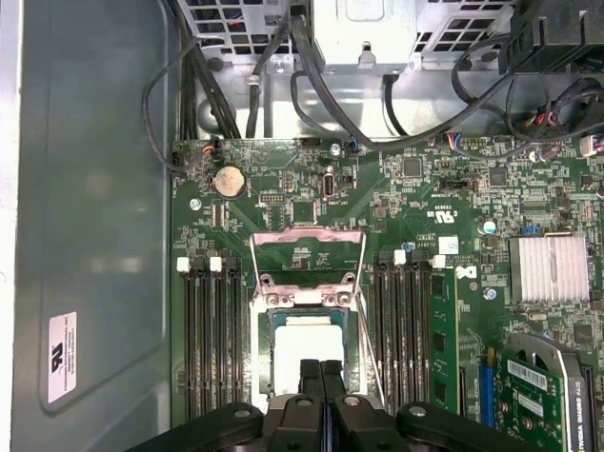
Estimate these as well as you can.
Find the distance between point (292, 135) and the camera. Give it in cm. About 26.9 centimetres.
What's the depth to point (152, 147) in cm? About 21.9 centimetres.
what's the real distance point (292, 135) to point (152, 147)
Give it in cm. About 9.6 centimetres.
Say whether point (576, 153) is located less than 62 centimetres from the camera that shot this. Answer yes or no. Yes.
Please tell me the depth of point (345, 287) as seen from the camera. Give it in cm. About 24.4 centimetres.
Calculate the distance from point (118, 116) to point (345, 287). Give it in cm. About 16.2 centimetres.
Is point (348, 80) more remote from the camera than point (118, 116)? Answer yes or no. Yes.
